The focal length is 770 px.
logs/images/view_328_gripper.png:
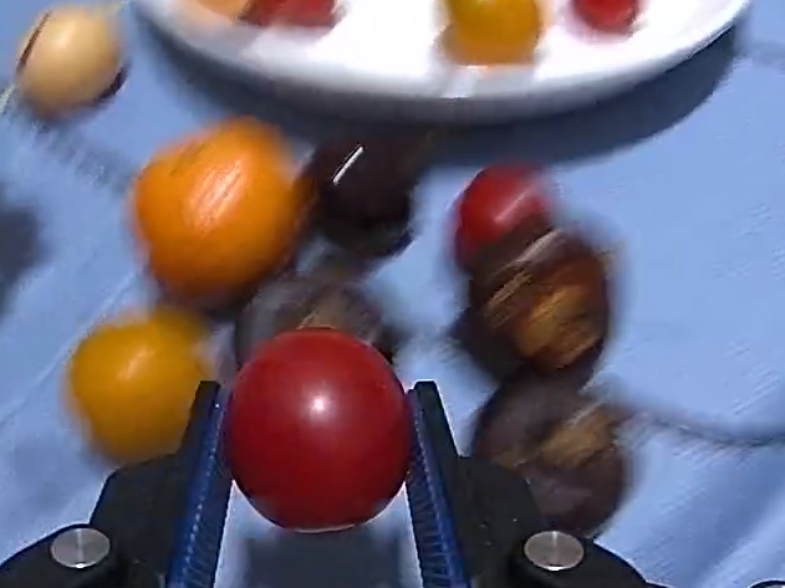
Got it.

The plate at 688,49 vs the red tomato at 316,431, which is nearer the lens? The red tomato
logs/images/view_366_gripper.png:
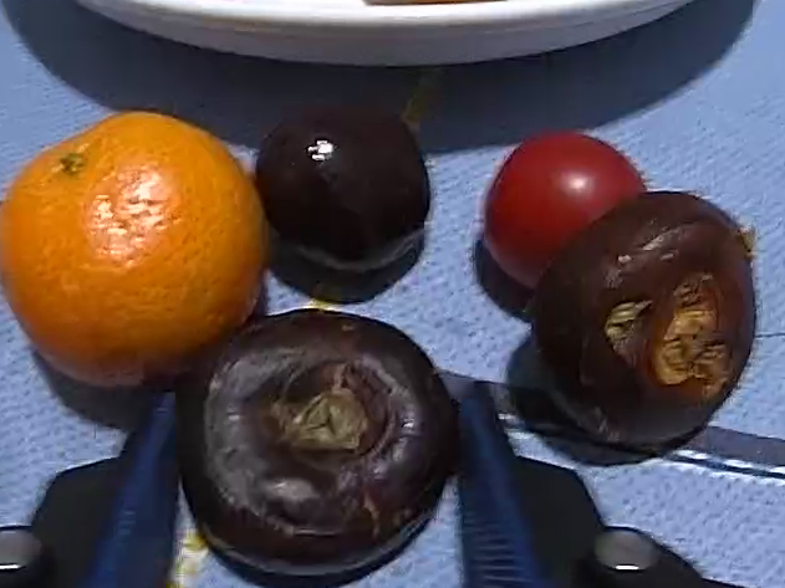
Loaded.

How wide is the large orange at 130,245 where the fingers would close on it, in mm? 44mm
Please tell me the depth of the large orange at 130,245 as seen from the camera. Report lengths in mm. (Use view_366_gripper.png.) 109mm
